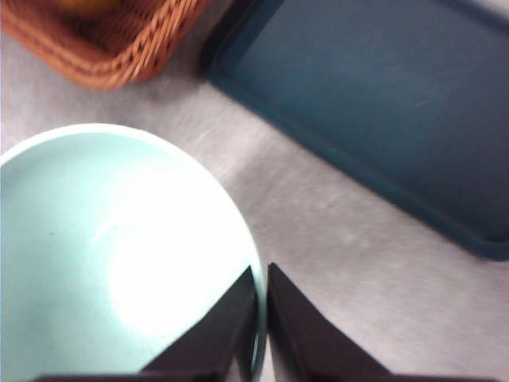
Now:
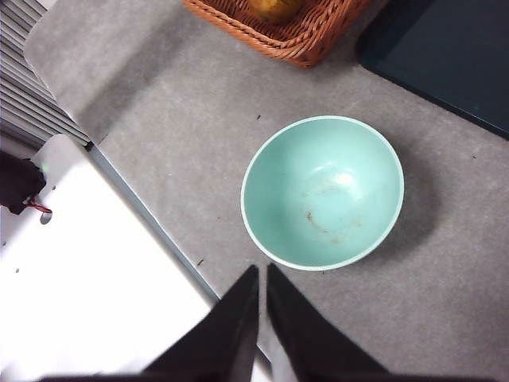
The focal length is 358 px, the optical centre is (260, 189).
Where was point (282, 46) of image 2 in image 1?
[93, 70]
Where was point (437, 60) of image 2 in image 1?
[292, 85]
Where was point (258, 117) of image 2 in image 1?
hidden
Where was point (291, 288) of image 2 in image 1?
on the gripper
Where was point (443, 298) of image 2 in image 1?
hidden
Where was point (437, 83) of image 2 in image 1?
[292, 114]
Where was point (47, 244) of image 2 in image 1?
out of view
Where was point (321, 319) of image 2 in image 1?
on the gripper
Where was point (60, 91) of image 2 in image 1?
out of view
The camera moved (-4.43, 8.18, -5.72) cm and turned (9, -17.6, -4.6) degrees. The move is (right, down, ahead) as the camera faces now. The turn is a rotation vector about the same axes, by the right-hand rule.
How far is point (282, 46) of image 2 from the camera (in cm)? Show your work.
In image 1: (93, 70)
Lens distortion: small
Corrected for the turn = (93, 70) rotated by (-9, 17.6, 4.6) degrees = (224, 130)
Shift in y = 130 - 46 = 84 px
Pixels from centre = 130 - 189 = -59 px
Depth = (focal length * move down - pixels from centre * move ahead) / shift = (358 * 8.18 - (-59) * (-5.72)) / 84 = (2928.44 - 337.48) / 84 = 2590.96 / 84 = 30.8 cm
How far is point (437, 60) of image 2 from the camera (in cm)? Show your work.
In image 1: (292, 85)
Lens distortion: small
Corrected for the turn = (292, 85) rotated by (-9, 17.6, 4.6) degrees = (413, 146)
Shift in y = 146 - 60 = 86 px
Pixels from centre = 146 - 189 = -43 px
Depth = (focal length * move down - pixels from centre * move ahead) / shift = (358 * 8.18 - (-43) * (-5.72)) / 86 = (2928.44 - 245.96) / 86 = 2682.48 / 86 = 31.2 cm
